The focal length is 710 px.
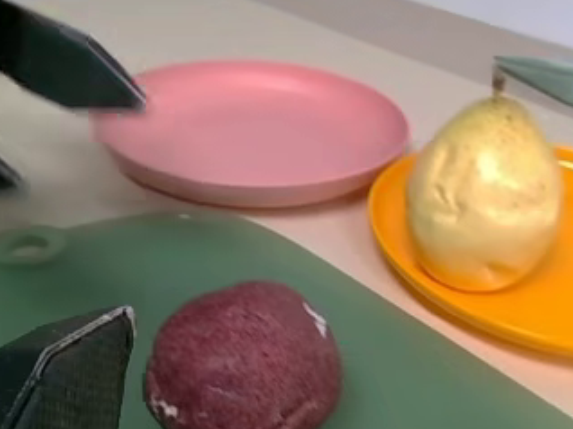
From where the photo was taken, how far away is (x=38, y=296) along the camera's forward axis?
303mm

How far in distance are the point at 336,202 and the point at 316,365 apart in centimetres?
18.8

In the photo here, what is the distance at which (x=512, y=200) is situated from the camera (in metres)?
0.29

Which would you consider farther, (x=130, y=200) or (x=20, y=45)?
(x=130, y=200)

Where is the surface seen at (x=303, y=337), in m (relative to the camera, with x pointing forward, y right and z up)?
(0.220, 0.005, -0.039)

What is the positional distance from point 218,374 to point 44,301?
0.13 metres

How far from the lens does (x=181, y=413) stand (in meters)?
0.21

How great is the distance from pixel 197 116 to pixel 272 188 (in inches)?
5.51

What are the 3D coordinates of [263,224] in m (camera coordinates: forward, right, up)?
(0.373, -0.012, -0.006)

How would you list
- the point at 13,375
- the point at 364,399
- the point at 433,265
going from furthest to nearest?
the point at 433,265
the point at 364,399
the point at 13,375

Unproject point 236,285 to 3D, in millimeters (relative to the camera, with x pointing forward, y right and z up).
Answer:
(233, -16, -24)

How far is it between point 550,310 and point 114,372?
0.27 metres

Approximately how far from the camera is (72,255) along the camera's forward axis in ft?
1.09

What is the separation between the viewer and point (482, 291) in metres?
0.32

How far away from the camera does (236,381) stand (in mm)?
205

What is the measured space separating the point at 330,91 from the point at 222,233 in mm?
183

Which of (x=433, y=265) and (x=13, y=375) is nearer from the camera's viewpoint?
(x=13, y=375)

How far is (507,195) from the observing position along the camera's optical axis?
0.29 metres

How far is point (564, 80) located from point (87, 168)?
383 mm

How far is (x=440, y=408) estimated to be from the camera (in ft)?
0.85

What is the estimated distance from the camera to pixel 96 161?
42.2 centimetres

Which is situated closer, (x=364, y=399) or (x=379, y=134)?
(x=364, y=399)

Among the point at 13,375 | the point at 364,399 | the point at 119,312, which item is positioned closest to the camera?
the point at 13,375
